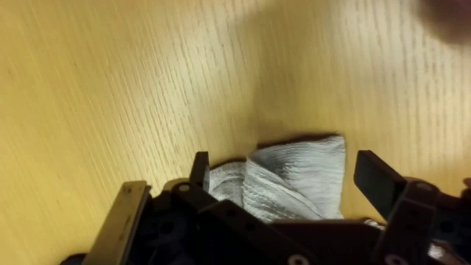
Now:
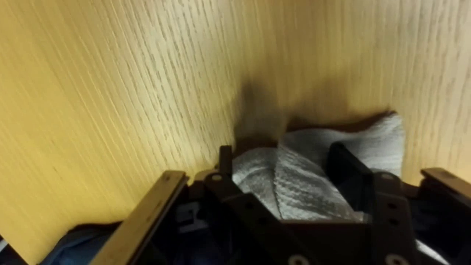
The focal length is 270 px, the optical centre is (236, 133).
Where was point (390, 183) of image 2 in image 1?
on the gripper
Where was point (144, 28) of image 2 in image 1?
[133, 91]
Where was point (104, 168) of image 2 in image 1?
[98, 199]
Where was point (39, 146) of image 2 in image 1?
[48, 182]
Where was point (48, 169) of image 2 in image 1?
[52, 202]
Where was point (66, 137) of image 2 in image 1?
[70, 174]
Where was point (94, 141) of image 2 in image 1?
[92, 176]
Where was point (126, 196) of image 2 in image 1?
hidden
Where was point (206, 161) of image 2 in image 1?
hidden
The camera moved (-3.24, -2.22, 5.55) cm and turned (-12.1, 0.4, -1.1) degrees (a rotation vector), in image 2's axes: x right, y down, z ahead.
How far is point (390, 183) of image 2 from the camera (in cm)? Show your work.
Same point in image 1: it moves with the camera, so can't triangulate
Depth: about 11.9 cm
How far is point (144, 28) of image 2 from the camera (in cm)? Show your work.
Same point in image 1: (133, 91)
Lens distortion: small
Corrected for the turn = (133, 91) rotated by (12.1, -0.4, 1.1) degrees = (126, 27)
Parallax in x = 126 - 144 = -18 px
Pixels from centre = 126 - 236 = -110 px
Depth = (focal length * move right - pixels from centre * move ahead) / parallax = (270 * (-3.24) - (-110) * 5.55) / (-18) = (-874.8 - (-610.5)) / (-18) = -264.3 / (-18) = 14.7 cm
